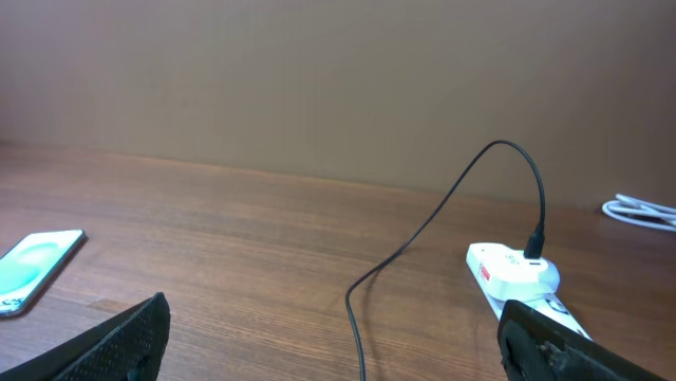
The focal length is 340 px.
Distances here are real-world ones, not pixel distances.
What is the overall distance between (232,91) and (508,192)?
0.515 metres

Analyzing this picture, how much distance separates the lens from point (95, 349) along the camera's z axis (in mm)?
66

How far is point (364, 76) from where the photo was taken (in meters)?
0.555

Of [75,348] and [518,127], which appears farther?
[518,127]

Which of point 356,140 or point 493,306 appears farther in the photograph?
point 356,140

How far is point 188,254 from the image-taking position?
425 millimetres

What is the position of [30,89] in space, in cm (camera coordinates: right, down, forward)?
(-64.7, -21.2, 72.1)

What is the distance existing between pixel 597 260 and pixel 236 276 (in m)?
0.460

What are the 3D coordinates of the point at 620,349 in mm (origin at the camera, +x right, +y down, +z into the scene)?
(267, 150, 318)

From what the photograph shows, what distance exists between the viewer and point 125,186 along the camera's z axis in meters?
0.593

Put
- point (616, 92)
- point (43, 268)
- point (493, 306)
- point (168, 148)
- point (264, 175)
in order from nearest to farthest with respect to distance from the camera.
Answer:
point (493, 306) → point (43, 268) → point (616, 92) → point (264, 175) → point (168, 148)

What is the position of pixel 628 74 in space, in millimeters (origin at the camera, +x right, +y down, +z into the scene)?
(407, -159, 470)

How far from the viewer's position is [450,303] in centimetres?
36.6

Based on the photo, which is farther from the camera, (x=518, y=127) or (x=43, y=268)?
(x=518, y=127)

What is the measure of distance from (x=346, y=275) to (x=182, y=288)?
0.183 meters

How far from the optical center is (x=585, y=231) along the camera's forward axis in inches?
20.09

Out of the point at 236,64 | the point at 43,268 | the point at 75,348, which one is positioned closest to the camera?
the point at 75,348

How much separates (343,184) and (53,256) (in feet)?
1.397

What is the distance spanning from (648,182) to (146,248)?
0.732m

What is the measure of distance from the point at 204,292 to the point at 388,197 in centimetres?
33.6

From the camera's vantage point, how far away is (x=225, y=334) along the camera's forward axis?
31.7 cm

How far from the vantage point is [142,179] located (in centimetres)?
62.3

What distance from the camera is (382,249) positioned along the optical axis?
1.482 feet
